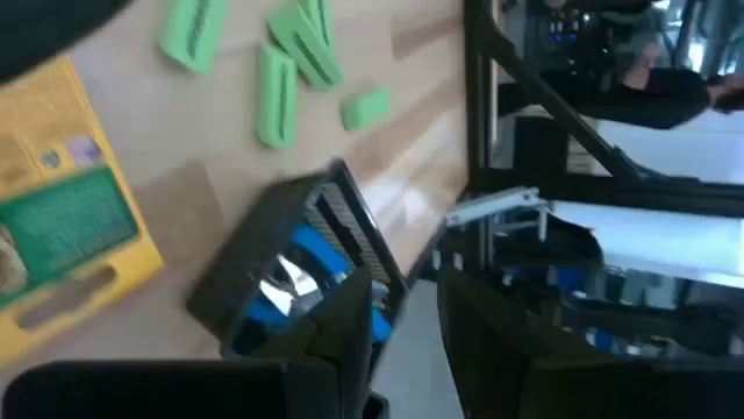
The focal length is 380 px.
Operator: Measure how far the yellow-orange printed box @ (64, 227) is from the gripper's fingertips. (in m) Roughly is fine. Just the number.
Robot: 0.13
